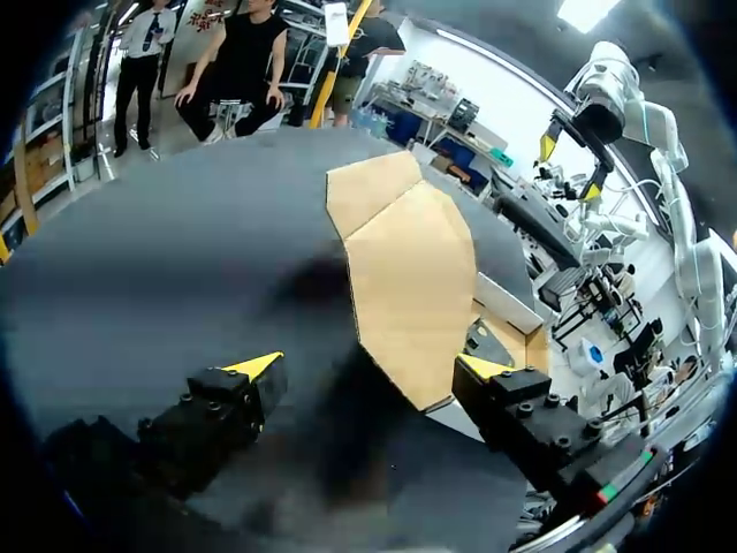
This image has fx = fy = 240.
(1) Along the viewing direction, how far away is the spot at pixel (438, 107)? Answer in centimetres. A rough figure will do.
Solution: 382 cm
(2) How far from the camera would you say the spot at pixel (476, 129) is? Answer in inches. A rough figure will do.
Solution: 146 in
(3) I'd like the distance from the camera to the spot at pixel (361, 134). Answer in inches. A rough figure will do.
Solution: 28 in
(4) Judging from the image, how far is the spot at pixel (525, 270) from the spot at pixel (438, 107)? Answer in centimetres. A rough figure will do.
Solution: 468 cm
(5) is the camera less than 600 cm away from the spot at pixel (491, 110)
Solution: yes
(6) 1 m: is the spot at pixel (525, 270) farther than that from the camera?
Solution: no
